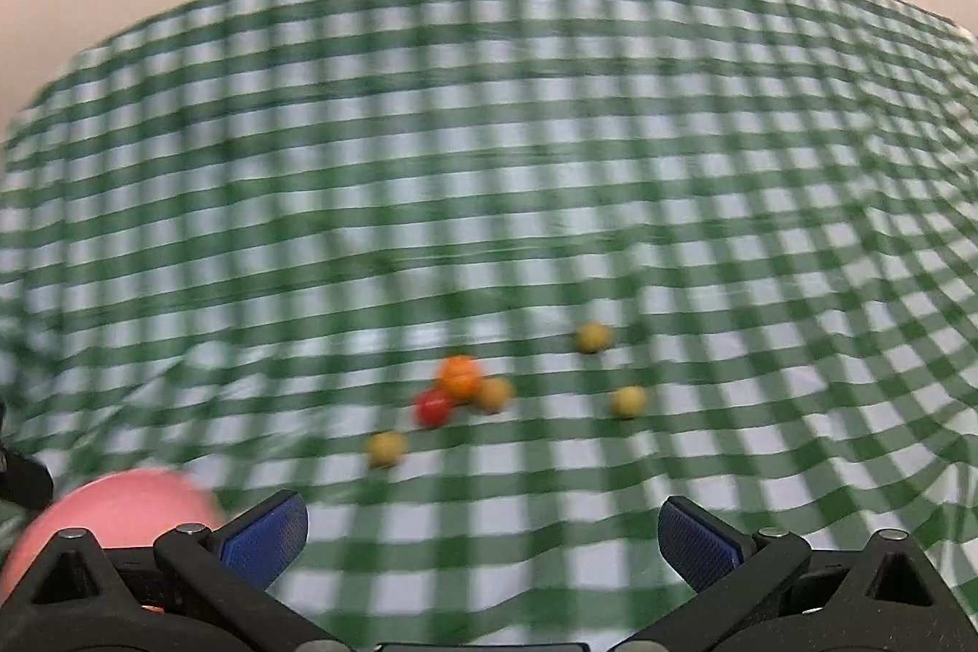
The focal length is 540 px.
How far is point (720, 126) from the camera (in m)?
0.569
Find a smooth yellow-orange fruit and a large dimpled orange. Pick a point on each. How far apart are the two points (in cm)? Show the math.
Smooth yellow-orange fruit: pixel (495, 393), depth ≈ 44.6 cm
Large dimpled orange: pixel (458, 377), depth ≈ 45.1 cm
Offset across the image ≈ 3.3 cm
Depth offset = 45.1 - 44.6 = 0.5 cm
Straight-line distance = √(offset across the image² + depth offset²) = √(3.3² + 0.5²) = 3.3 cm
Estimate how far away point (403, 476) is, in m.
0.397
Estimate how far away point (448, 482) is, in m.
0.389
